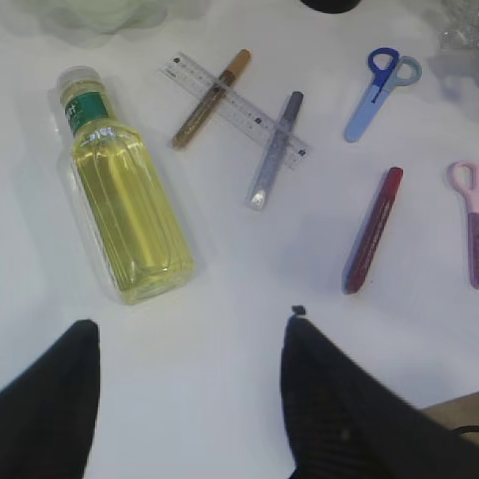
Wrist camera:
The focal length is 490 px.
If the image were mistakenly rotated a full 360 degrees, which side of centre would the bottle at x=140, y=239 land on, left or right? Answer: Left.
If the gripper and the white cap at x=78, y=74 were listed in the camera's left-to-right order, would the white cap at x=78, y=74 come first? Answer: Yes.
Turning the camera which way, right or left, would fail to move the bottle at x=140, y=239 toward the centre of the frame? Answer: Right.
